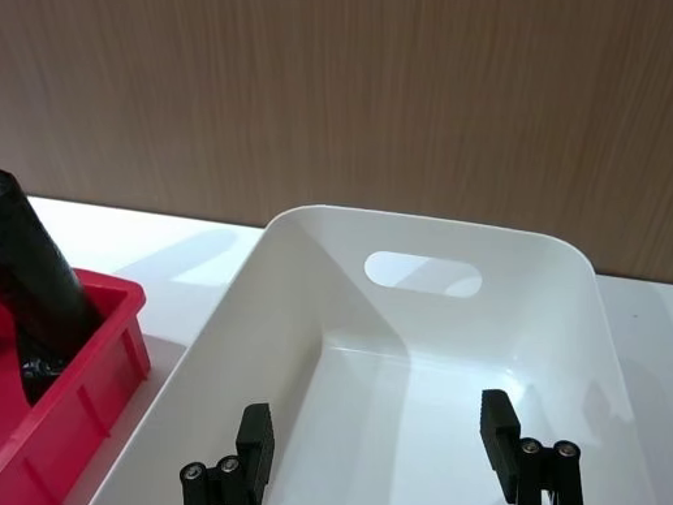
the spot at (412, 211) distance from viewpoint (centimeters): 48.2
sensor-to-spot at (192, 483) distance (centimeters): 13.6
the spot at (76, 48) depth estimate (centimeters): 46.7
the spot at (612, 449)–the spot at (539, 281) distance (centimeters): 12.2
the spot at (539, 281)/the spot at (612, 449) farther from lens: spot at (539, 281)
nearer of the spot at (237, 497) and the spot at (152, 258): spot at (237, 497)
